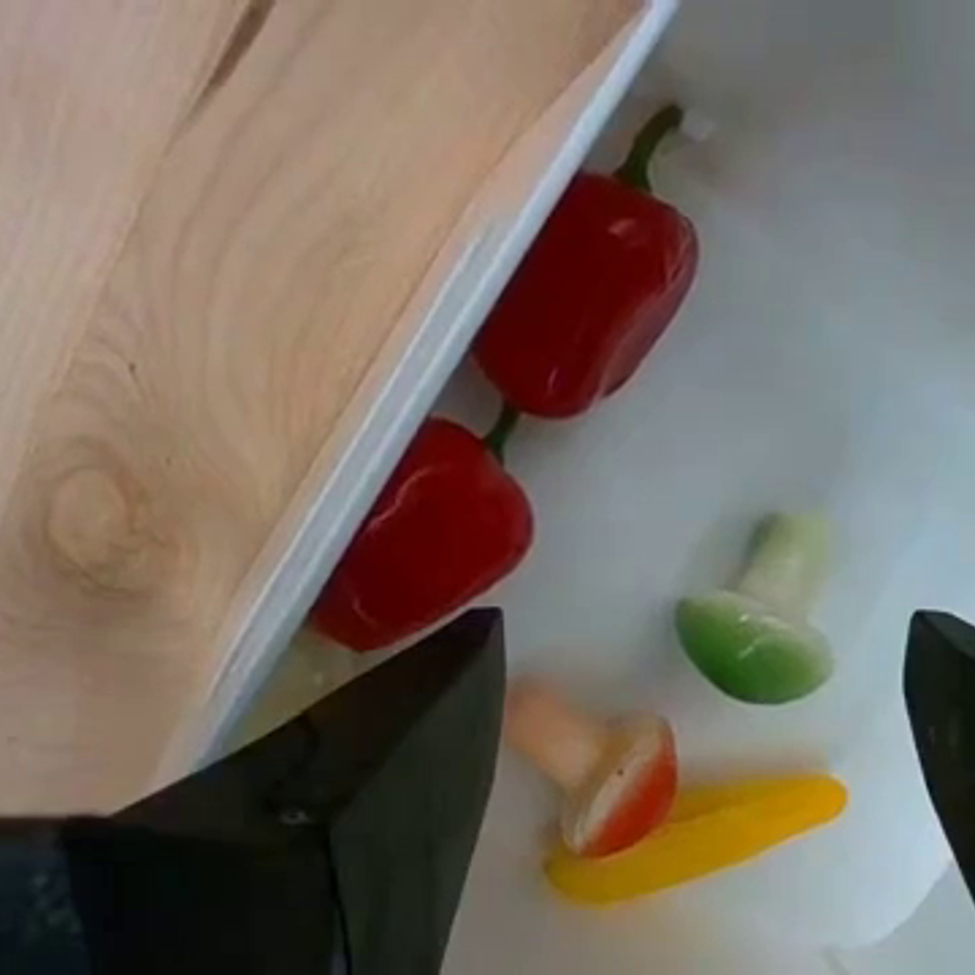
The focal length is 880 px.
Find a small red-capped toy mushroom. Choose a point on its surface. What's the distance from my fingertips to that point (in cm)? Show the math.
Where the fingertips would meet: pixel (679, 650), depth ≈ 11.0 cm
Small red-capped toy mushroom: pixel (610, 767), depth ≈ 16.8 cm
Ahead = object depth - fingertip depth = 16.8 - 11.0 = 5.8 cm
Right of the fingertips ≈ -0.8 cm
Down from the fingertips ≈ 3.3 cm
Distance = sqrt(ahead^2 + right^2 + down^2) = sqrt(5.8^2 + (-0.8)^2 + 3.3^2) = 6.7 cm
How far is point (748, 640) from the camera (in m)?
0.17
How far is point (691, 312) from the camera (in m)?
0.16
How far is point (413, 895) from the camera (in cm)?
7.9
